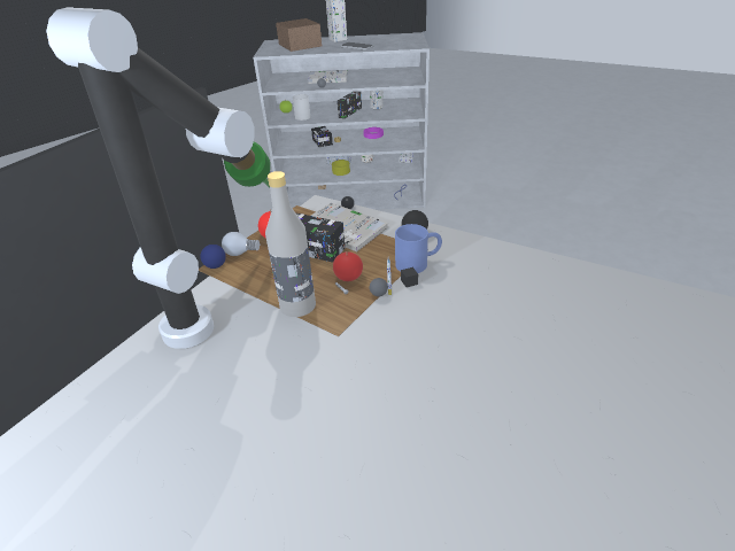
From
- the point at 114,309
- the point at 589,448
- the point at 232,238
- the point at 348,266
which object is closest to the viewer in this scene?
the point at 589,448

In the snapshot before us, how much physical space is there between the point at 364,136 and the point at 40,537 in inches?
91.64

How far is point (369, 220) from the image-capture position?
131.1 cm

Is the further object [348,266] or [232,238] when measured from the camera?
[232,238]

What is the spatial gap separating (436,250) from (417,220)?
0.335ft

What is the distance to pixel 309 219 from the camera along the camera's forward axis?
121.1cm

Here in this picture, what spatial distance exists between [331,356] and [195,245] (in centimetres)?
84.1

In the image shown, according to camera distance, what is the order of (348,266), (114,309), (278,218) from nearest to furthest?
(278,218), (348,266), (114,309)

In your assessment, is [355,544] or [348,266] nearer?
[355,544]

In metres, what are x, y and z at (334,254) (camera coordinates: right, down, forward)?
(-0.077, -0.050, 1.193)

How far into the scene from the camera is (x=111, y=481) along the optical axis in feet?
2.521

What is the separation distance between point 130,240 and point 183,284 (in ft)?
1.881

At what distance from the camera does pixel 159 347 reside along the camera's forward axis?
39.20 inches

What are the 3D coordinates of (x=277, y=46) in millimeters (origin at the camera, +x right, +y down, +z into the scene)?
(-429, -1091, 2420)

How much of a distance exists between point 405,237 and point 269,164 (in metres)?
0.349

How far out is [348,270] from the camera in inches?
43.07

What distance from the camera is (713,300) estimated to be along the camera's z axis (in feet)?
3.383

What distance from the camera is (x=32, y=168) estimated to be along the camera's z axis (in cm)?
111.5

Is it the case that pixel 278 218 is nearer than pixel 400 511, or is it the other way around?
pixel 400 511

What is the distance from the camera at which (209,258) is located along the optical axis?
3.804 feet

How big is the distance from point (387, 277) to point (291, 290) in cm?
23.5

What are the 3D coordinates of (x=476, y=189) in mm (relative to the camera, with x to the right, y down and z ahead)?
(614, -484, 2873)

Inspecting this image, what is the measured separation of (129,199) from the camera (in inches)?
32.18
